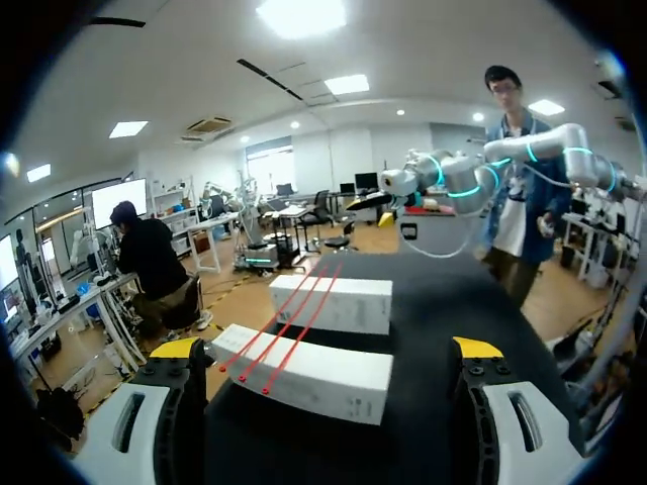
How far away does the spot at (270,146) sit from the point where this was shot?
[A] 530 cm
[B] 257 cm
[C] 1090 cm
=> [A] 530 cm
How far away does the spot at (327,211) sit from the point where this was shot?
[A] 503 cm
[B] 358 cm
=> [B] 358 cm
Which sits closer to the camera, the spot at (363,327) or the spot at (474,115), in this frame?
[A] the spot at (363,327)
[B] the spot at (474,115)
=> [A] the spot at (363,327)
distance from camera to the spot at (378,218)?
[A] 105 cm
[B] 229 cm
[C] 1080 cm
[D] 497 cm
=> [D] 497 cm
